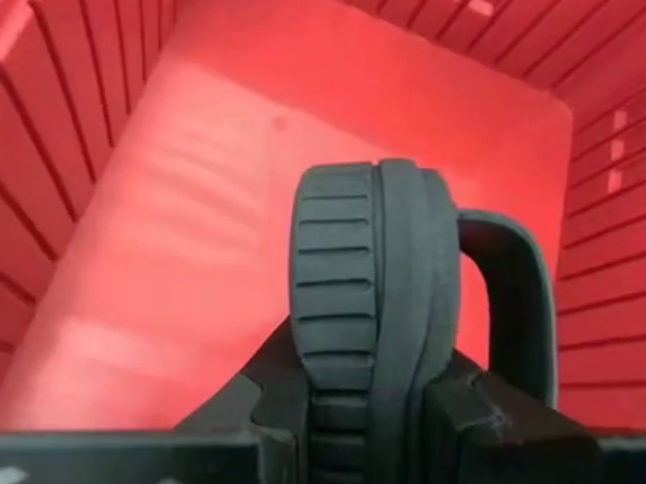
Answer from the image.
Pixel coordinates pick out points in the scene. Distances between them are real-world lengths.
From pixel (102, 167) to pixel (297, 416) it is 35.0 centimetres.
The estimated depth of pixel (373, 176) from the camera is 9.1 centimetres.
The straight-line distance between pixel (378, 73) and pixel (227, 149) is 16.5 centimetres.
Pixel (102, 167) sits 36.5 centimetres from the camera.
The Euclidean distance from pixel (373, 176) to pixel (265, 264) measures 31.0 centimetres.
When pixel (227, 149) and pixel (378, 73) are compared by distance to the camera, the closer is pixel (227, 149).
